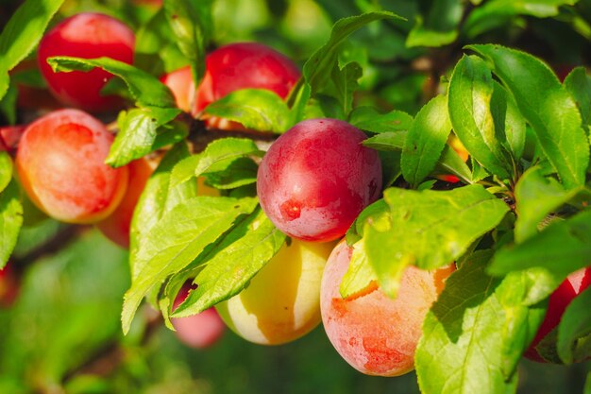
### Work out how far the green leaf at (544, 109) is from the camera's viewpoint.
roughly 0.293 m

